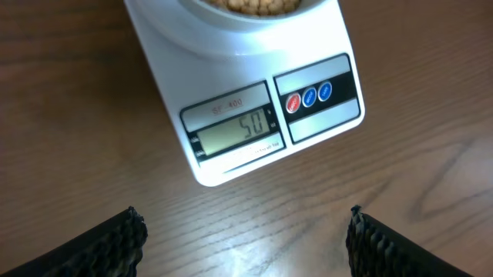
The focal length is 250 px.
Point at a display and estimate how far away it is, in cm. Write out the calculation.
Position in the image: (247, 126)
Opposite edges: (201, 144), (266, 119)
Apparent size = sqrt((266 - 201)^2 + (144 - 119)^2) = 70 px
Physical size ≈ 5.2 cm
Depth = focal length * physical size / apparent size = 250 * 5.2 / 70 = 18.6 cm
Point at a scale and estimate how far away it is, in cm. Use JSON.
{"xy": [259, 87], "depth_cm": 18.5}
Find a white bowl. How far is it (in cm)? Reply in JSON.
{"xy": [226, 19], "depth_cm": 12.7}
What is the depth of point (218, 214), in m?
0.202
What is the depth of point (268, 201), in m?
0.212
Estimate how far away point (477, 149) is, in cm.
26.5
